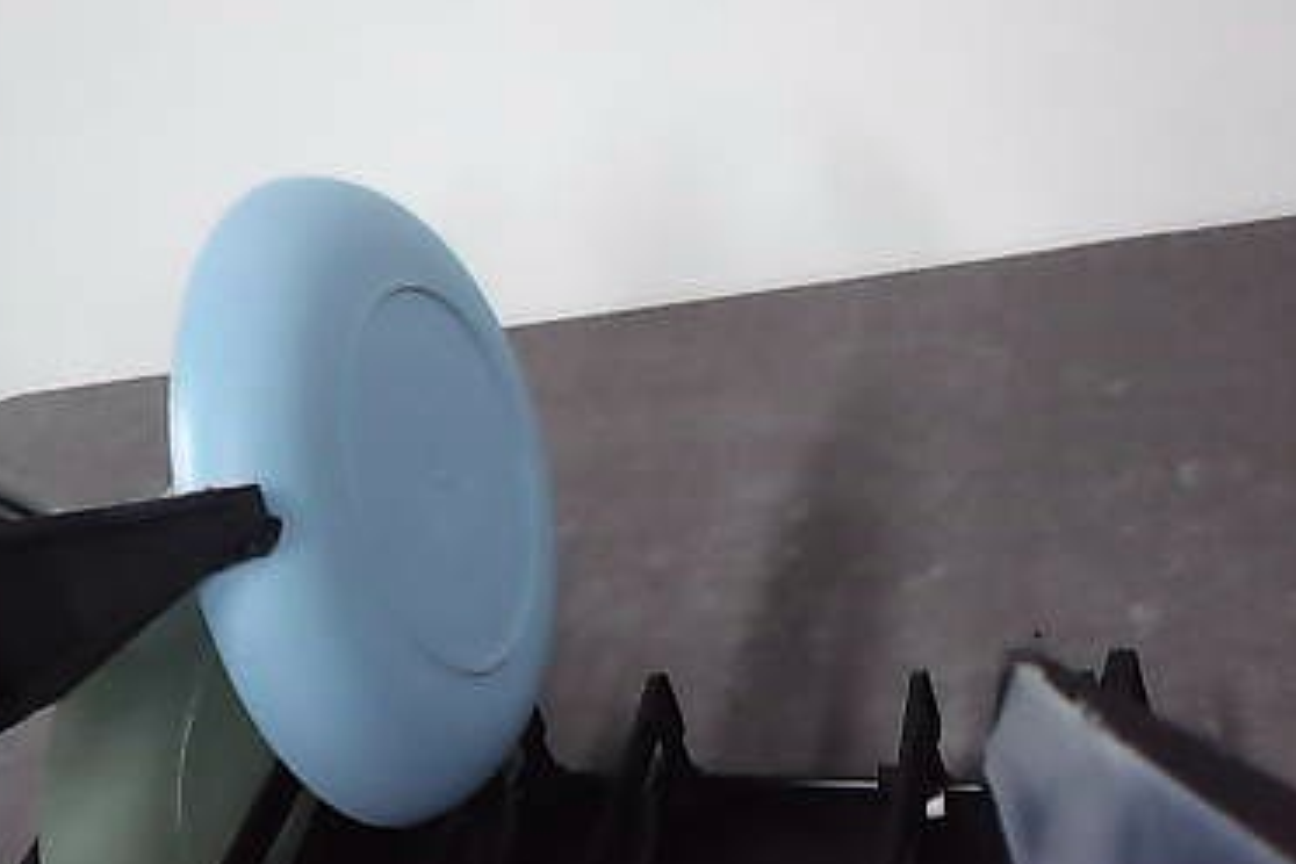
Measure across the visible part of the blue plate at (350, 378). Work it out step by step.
True span ≈ 18.4 cm
Edges: (298, 178), (433, 812)
Apparent span = √((433 − 298)² + (812 − 178)²) = 648 px
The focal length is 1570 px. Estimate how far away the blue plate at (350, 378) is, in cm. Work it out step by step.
Depth = focal length × true span / apparent span = 1570 × 18.4 / 648 = 44.6 cm
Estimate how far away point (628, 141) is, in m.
0.893
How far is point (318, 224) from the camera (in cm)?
44.5
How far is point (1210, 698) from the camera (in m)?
0.568
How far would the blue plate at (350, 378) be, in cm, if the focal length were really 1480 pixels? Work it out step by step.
Depth = focal length × true span / apparent span = 1480 × 18.4 / 648 = 42.0 cm
